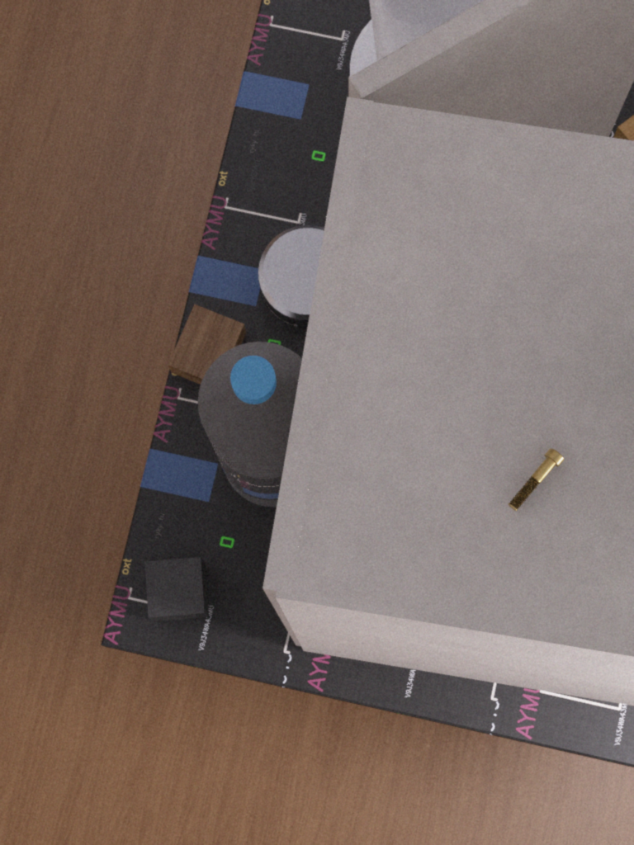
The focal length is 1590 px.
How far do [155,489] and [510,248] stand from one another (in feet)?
1.966

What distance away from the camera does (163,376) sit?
211.2 cm

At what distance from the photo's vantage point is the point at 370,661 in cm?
132.3

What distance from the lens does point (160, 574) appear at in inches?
51.34

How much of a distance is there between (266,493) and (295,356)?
0.592 feet

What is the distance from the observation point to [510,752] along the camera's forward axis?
6.597 ft

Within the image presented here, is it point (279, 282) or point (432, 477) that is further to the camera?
point (279, 282)

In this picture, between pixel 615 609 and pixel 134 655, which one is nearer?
pixel 615 609

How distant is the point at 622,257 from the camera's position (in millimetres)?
834

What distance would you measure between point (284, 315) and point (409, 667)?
0.316 metres

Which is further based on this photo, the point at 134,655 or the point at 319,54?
the point at 134,655

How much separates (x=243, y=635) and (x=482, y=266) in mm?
587

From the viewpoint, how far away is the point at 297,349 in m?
1.385

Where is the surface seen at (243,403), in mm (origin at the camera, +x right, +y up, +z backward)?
(-50, 13, -1079)

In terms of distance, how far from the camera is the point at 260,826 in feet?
6.559

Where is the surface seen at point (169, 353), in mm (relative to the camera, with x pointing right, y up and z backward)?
(-196, 92, -2118)

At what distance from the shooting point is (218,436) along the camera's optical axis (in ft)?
3.696
